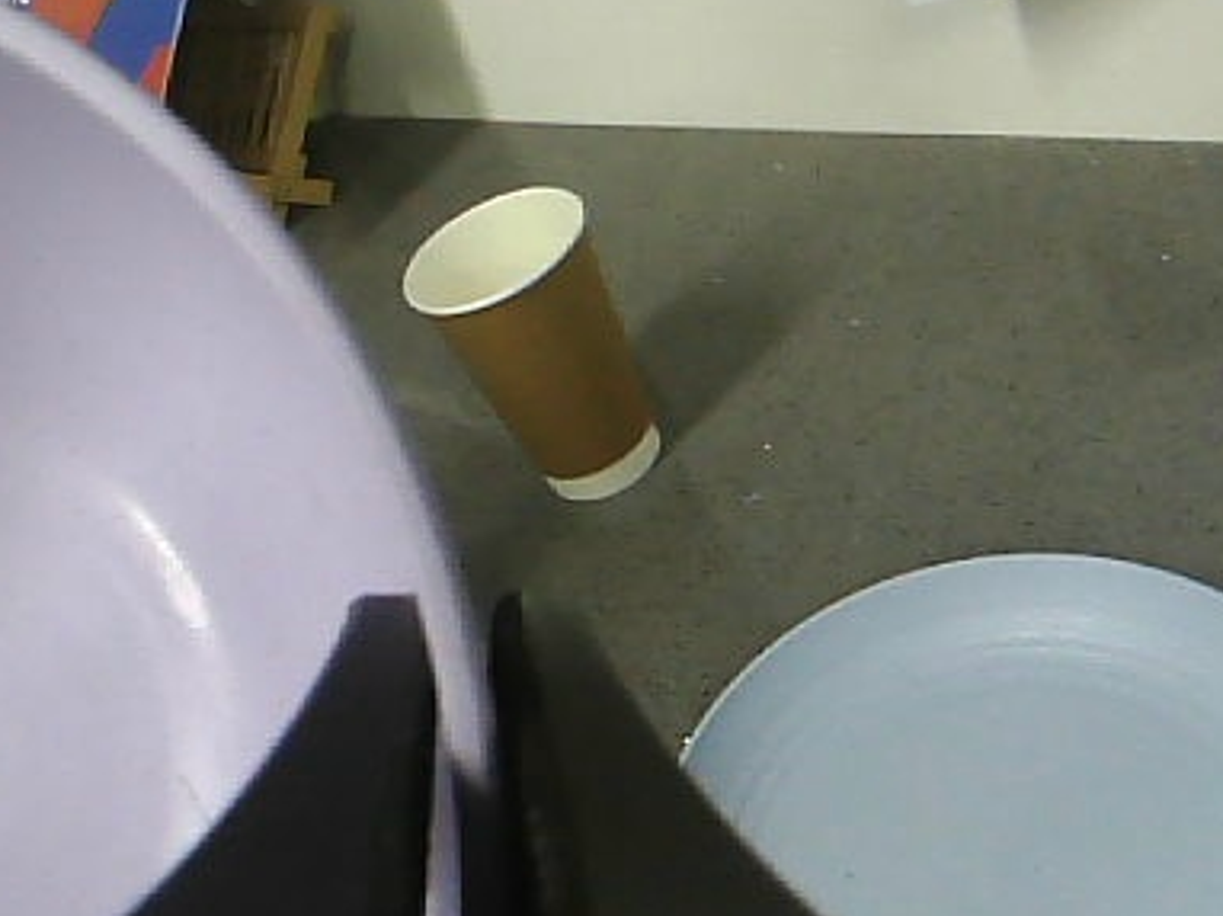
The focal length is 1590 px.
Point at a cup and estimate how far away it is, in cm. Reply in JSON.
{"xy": [545, 277], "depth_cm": 67.2}
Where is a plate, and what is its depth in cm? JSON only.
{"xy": [1070, 789], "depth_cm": 50.5}
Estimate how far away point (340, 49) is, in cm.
118.3
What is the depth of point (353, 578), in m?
0.142
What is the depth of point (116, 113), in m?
0.122
